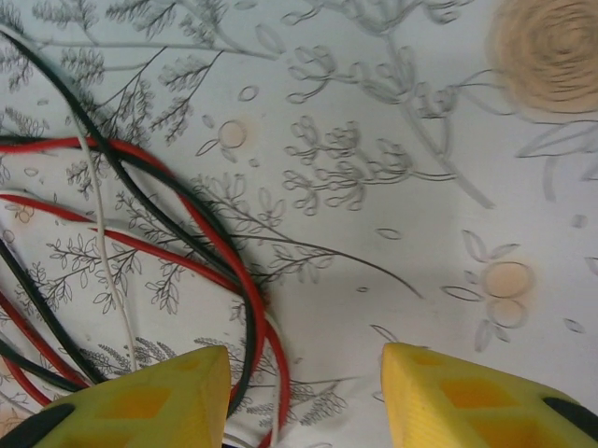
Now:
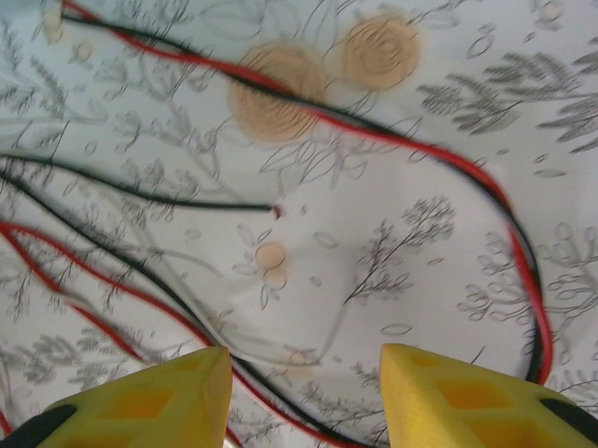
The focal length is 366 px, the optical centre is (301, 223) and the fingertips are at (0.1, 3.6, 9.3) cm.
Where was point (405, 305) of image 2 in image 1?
out of view
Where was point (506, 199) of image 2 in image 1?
out of view
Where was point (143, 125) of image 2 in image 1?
[338, 68]
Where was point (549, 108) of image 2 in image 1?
out of view
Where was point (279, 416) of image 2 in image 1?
out of view
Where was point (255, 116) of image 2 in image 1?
[530, 70]
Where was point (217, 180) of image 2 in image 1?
[444, 161]
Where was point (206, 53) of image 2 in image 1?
out of view
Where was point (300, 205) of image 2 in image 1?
[575, 214]
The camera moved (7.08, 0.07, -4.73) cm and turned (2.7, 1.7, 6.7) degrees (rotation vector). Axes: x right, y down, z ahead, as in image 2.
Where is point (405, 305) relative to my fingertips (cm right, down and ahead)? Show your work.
Same point in image 1: out of view, so can't triangulate
Depth by eye: about 14.3 cm
Right of the camera = (x - centre x) * depth / focal length = (405 - 301) * 14.3 / 366 = 4.1 cm
Down from the camera = (y - centre y) * depth / focal length = (305 - 223) * 14.3 / 366 = 3.2 cm
From the fingertips = (right, down, depth) - fingertips = (4.1, 3.2, 14.3) - (0.1, 3.6, 9.3) = (4.0, -0.4, 5.0) cm
If I closed now, would that point be between the fingertips? no
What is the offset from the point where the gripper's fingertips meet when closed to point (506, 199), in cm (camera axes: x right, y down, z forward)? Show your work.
Same point in image 1: out of view, so can't triangulate
Depth by eye: about 13.1 cm
Right of the camera = (x - centre x) * depth / focal length = (506 - 301) * 13.1 / 366 = 7.3 cm
Down from the camera = (y - centre y) * depth / focal length = (199 - 223) * 13.1 / 366 = -0.9 cm
From the fingertips = (right, down, depth) - fingertips = (7.3, -0.9, 13.1) - (0.1, 3.6, 9.3) = (7.2, -4.5, 3.8) cm
If I closed now, would that point be between the fingertips? no
